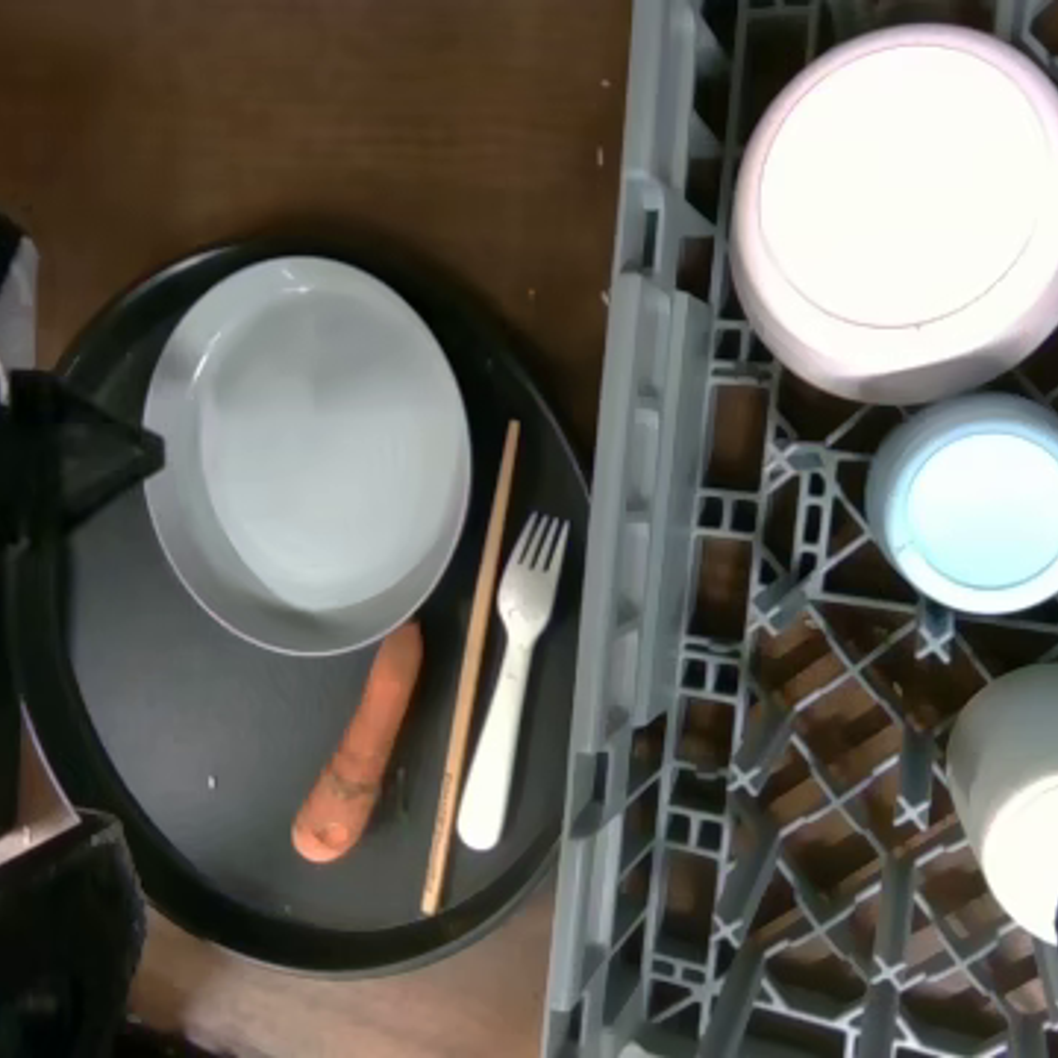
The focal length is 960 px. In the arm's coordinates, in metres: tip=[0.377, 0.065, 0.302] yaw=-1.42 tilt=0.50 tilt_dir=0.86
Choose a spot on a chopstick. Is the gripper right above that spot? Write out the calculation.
Chopstick: pixel (509, 459)
Spot straight below the gripper: (845, 577)
Offset right in the picture ≈ -0.146 m
Offset up in the picture ≈ 0.046 m
Picture right, in the arm's axes = (cos(yaw), sin(yaw)) = (cos(-1.42), sin(-1.42)) = (0.150, -0.989)
Picture up, in the arm's axes = (-sin(yaw), cos(yaw)) = (0.989, 0.150)
Move = offset right * picture right + offset up * picture up = -0.146 * (0.150, -0.989) + 0.046 * (0.989, 0.150) = (0.024, 0.151) m
Goal = tip + move = (0.377, 0.065) + (0.024, 0.151) = (0.401, 0.216) m
Distance to move = sqrt(0.024^2 + 0.151^2) = 0.153 m
Lined up (within 0.02 m)? 0.153 >= 0.02, so no
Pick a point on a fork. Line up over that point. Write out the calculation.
Fork: pixel (527, 586)
Spot straight below the gripper: (845, 577)
Offset right in the picture ≈ -0.135 m
Offset up in the picture ≈ -0.009 m
Picture right, in the arm's axes = (cos(yaw), sin(yaw)) = (cos(-1.42), sin(-1.42)) = (0.150, -0.989)
Picture up, in the arm's axes = (-sin(yaw), cos(yaw)) = (0.989, 0.150)
Move = offset right * picture right + offset up * picture up = -0.135 * (0.150, -0.989) + (-0.009) * (0.989, 0.150) = (-0.029, 0.132) m
Goal = tip + move = (0.377, 0.065) + (-0.029, 0.132) = (0.348, 0.197) m
Distance to move = sqrt((-0.029)^2 + 0.132^2) = 0.135 m
Already lined up (within 0.02 m)? 0.135 >= 0.02, so no
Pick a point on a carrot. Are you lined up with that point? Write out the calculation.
Carrot: pixel (333, 821)
Spot straight below the gripper: (845, 577)
Offset right in the picture ≈ -0.229 m
Offset up in the picture ≈ -0.123 m
Picture right, in the arm's axes = (cos(yaw), sin(yaw)) = (cos(-1.42), sin(-1.42)) = (0.150, -0.989)
Picture up, in the arm's axes = (-sin(yaw), cos(yaw)) = (0.989, 0.150)
Move = offset right * picture right + offset up * picture up = -0.229 * (0.150, -0.989) + (-0.123) * (0.989, 0.150) = (-0.156, 0.208) m
Goal = tip + move = (0.377, 0.065) + (-0.156, 0.208) = (0.221, 0.273) m
Distance to move = sqrt((-0.156)^2 + 0.208^2) = 0.260 m
Lined up (within 0.02 m)? 0.260 >= 0.02, so no
